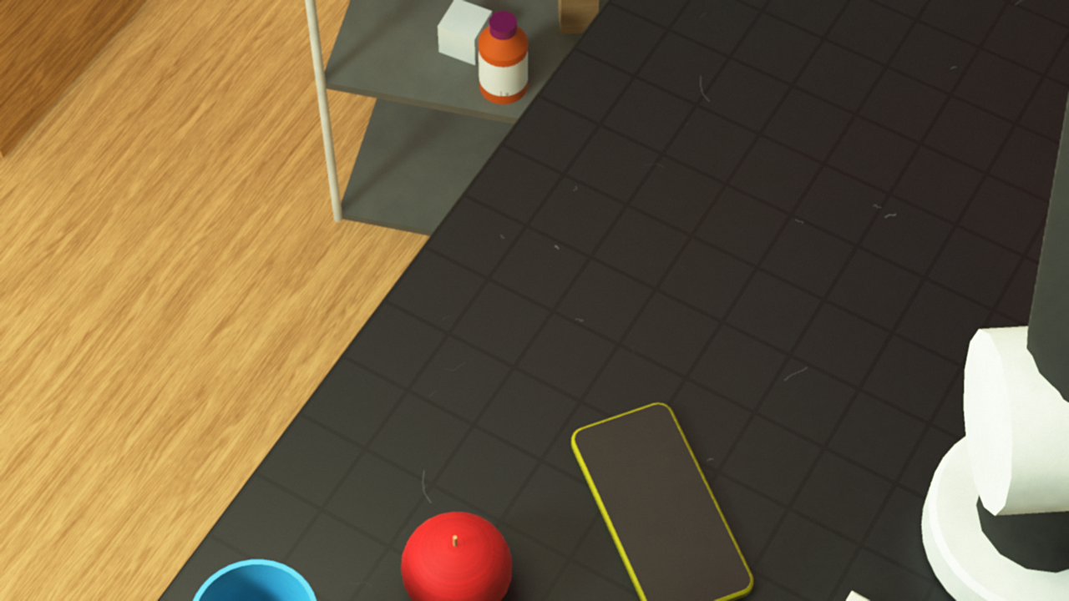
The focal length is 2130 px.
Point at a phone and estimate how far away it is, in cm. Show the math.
Pixel: (661, 508)
Edges: (611, 535), (710, 490)
Size in the image = sqrt((710 - 611)^2 + (535 - 490)^2) = 109 px
Physical size: about 7.2 cm
Distance from the camera = focal length * physical size / size in the image = 2130 * 7.2 / 109 = 140.7 cm
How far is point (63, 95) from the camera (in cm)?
271.0
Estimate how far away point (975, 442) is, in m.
1.267
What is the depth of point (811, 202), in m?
1.514
